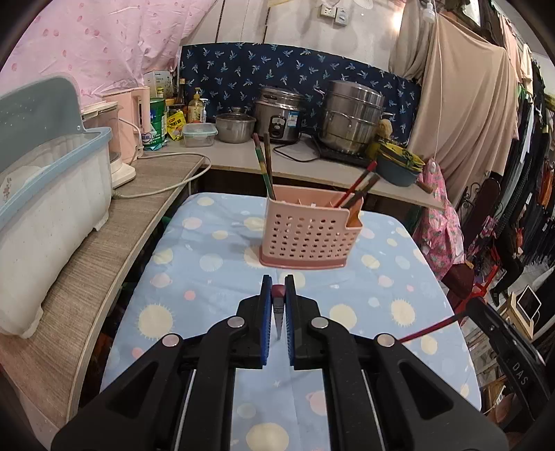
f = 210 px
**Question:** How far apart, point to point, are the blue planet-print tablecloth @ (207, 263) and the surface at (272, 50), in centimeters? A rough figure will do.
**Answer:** approximately 112 cm

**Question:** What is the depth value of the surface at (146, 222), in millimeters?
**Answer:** approximately 357 mm

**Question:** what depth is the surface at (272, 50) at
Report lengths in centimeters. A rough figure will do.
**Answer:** approximately 86 cm

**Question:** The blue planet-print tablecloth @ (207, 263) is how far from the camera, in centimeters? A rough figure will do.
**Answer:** approximately 39 cm

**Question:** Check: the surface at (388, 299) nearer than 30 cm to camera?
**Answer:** nope

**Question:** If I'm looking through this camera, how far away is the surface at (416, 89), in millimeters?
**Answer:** approximately 912 mm

